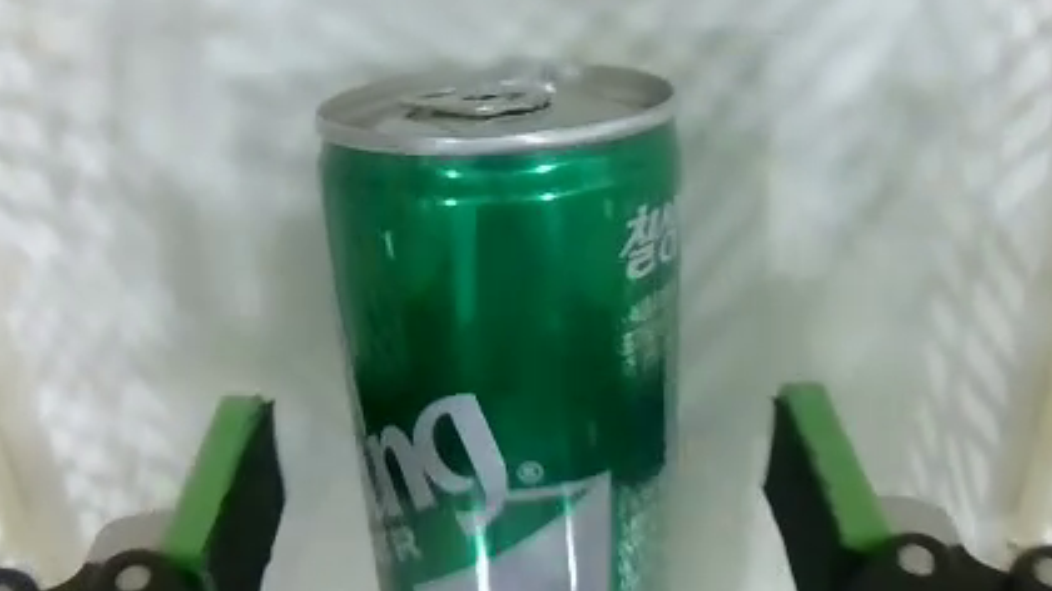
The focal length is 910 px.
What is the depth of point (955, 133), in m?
0.156
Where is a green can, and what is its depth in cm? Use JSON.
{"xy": [502, 384], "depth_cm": 10.4}
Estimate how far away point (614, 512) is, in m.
0.112
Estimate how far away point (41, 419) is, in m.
0.174
